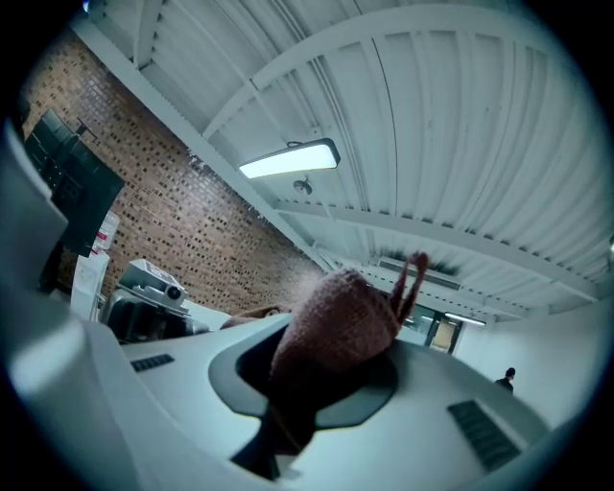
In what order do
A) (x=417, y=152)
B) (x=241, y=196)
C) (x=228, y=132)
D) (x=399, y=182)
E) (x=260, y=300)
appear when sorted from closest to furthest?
(x=417, y=152) → (x=399, y=182) → (x=228, y=132) → (x=241, y=196) → (x=260, y=300)

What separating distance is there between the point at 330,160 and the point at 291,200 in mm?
1752

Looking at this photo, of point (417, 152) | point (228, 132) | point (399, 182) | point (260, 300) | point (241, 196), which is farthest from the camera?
point (260, 300)

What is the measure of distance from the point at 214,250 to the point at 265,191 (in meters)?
1.300

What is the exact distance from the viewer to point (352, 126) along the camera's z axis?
34.08 inches

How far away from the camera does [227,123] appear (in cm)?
129.5

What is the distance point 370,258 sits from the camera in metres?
2.682

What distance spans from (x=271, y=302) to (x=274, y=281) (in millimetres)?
559

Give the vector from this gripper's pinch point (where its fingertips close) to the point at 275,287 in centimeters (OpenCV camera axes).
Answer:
(-67.7, 94.5, 313.2)

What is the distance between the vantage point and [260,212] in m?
2.434

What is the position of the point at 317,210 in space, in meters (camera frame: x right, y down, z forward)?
(0.173, -0.501, 2.119)

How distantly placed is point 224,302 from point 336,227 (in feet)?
7.833

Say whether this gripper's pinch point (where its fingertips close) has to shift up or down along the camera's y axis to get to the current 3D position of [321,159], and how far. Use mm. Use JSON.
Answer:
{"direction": "up", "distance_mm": 574}

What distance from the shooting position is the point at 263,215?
98.14 inches

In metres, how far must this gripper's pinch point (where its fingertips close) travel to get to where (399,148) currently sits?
1.248

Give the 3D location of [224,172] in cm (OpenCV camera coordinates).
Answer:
(-115.0, -101.9, 177.1)

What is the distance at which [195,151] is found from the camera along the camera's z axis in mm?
1391

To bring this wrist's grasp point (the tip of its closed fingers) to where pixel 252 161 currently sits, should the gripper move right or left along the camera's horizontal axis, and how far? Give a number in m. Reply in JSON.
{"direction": "left", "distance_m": 0.476}

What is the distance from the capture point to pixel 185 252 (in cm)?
165.6

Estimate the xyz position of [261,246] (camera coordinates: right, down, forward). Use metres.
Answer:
(-0.825, 0.054, 2.653)

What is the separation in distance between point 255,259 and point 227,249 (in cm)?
59.5

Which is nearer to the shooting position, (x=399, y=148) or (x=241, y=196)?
(x=399, y=148)

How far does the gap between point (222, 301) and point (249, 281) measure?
0.631m

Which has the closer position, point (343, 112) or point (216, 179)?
point (343, 112)

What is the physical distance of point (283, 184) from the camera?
6.856ft

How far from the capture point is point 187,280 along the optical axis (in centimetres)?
173.4

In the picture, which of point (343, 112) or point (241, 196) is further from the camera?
point (241, 196)
